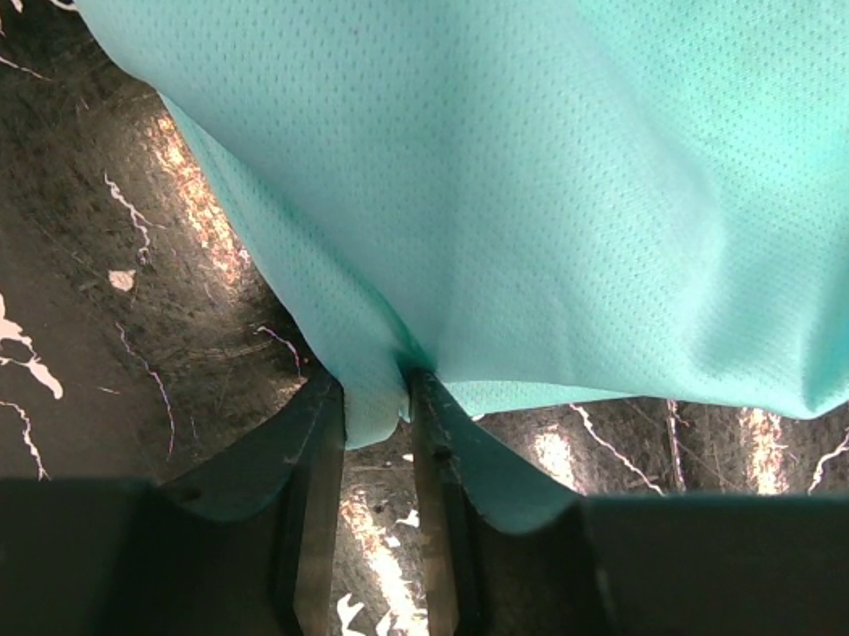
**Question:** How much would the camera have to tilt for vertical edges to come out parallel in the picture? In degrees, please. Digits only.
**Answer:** 63

